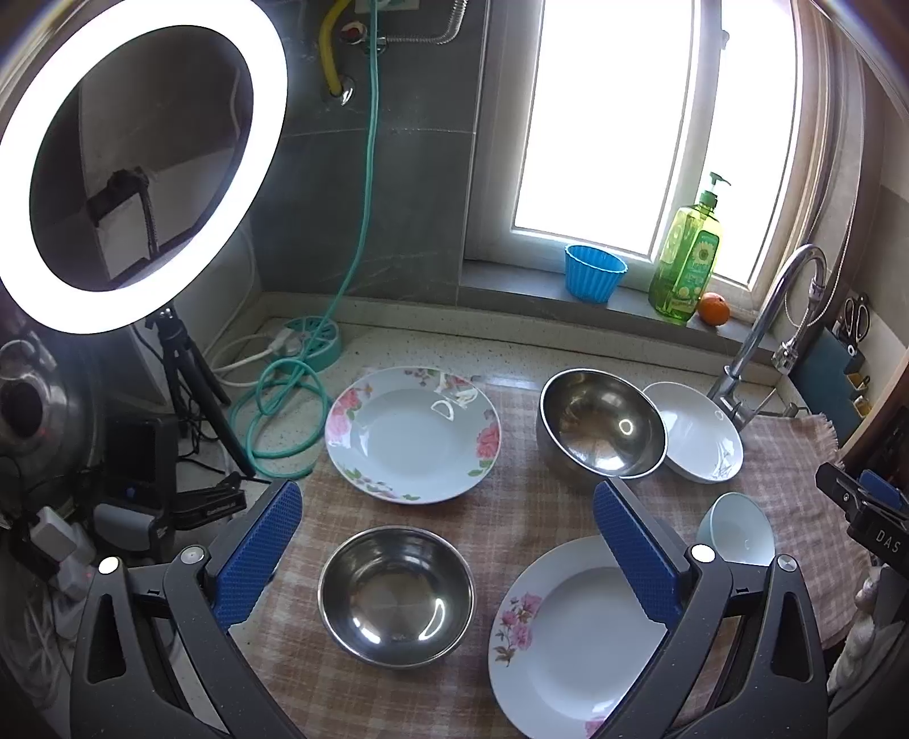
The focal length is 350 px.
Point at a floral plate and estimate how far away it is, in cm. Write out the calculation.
Pixel: (412, 435)
Edge pixels: (325, 435), (500, 435)
Span in pixels = 500 - 325 = 175 px
Actual span ~ 17.6 cm
Depth = focal length * actual span / span in pixels = 350 * 17.6 / 175 = 35.2 cm
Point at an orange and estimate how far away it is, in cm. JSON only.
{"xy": [711, 308], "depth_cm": 52.4}
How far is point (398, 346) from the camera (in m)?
0.55
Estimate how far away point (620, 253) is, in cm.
58.8
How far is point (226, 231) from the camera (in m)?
0.25
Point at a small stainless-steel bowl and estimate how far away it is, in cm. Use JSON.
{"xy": [396, 588], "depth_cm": 23.9}
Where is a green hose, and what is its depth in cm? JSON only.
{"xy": [266, 406], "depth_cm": 39.6}
